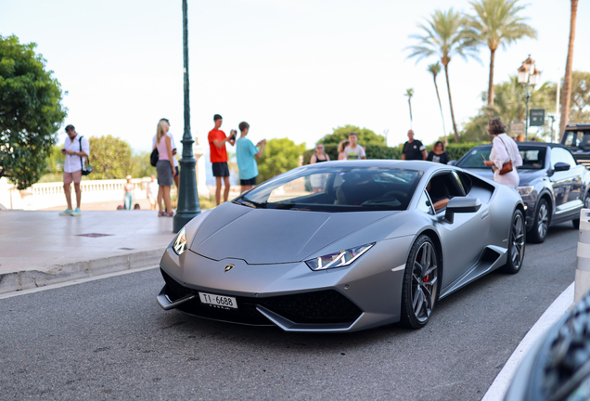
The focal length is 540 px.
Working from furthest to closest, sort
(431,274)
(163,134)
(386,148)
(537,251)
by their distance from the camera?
(386,148)
(163,134)
(537,251)
(431,274)

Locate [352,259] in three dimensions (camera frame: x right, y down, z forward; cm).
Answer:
(36, 37, 337)

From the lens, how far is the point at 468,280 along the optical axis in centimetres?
463

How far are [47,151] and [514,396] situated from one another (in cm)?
1546

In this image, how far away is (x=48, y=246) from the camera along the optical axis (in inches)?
278

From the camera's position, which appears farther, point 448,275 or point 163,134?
point 163,134

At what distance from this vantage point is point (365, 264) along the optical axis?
3365mm

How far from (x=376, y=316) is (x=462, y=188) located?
2.18 m

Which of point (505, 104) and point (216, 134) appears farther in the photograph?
point (505, 104)

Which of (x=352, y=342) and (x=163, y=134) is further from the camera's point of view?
(x=163, y=134)

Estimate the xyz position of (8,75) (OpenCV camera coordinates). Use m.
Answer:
(-7.07, -3.08, 13.23)

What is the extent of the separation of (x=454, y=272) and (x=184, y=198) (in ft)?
17.2

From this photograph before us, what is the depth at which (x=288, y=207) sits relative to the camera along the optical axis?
4266 mm

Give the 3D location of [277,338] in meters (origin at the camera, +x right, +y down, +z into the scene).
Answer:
(-0.12, 0.94, 3.65)

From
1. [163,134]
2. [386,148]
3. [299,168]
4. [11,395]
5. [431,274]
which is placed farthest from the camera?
[386,148]

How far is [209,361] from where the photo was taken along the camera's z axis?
3.25 m

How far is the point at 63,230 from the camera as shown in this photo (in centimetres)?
866

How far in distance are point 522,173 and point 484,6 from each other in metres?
30.3

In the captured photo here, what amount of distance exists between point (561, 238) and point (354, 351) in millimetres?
6273

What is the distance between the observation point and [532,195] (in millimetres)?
7711

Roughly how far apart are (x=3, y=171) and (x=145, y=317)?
11861 mm

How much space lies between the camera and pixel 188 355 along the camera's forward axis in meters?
3.36

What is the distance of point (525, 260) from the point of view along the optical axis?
259 inches
